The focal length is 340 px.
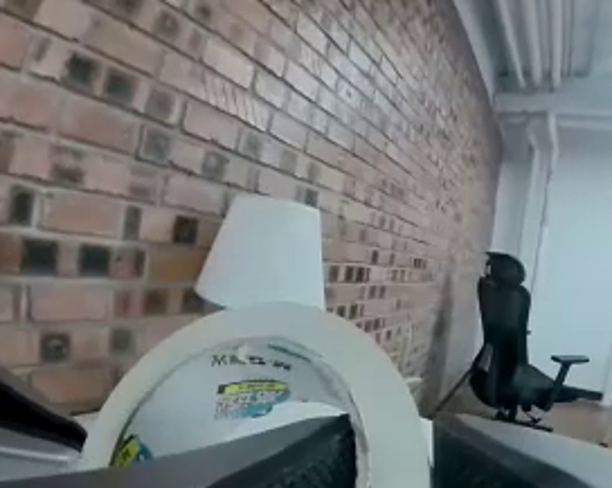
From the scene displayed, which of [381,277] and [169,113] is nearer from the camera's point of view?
[169,113]

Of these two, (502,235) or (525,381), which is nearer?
(525,381)

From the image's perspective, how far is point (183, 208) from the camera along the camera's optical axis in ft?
1.878

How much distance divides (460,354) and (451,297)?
30.23 inches

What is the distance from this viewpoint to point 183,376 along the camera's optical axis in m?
0.123

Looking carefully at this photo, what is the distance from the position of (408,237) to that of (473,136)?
44.65 inches

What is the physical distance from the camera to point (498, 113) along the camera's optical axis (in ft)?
7.815

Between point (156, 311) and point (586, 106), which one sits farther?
point (586, 106)

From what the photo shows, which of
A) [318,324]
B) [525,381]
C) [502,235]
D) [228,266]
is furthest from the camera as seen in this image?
[502,235]

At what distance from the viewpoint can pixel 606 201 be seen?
7.208 feet

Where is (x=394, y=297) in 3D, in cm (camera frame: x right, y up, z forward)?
(33.8, -21.1, 126.5)

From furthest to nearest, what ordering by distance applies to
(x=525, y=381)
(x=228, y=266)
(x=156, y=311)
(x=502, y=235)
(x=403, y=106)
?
(x=502, y=235), (x=525, y=381), (x=403, y=106), (x=156, y=311), (x=228, y=266)

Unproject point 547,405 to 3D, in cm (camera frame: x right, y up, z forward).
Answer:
(122.4, -87.4, 136.0)

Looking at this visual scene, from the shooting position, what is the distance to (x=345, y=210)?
0.932 m

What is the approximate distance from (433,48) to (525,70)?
58.62 inches

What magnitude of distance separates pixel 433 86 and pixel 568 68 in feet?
6.763

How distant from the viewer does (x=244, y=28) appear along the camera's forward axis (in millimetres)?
592

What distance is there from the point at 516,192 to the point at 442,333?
5.853 feet

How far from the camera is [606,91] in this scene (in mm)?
1792

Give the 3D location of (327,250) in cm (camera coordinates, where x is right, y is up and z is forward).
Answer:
(5.5, -1.8, 89.6)

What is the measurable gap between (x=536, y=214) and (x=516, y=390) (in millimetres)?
1761

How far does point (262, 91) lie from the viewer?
65.4 centimetres

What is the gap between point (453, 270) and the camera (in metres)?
1.896
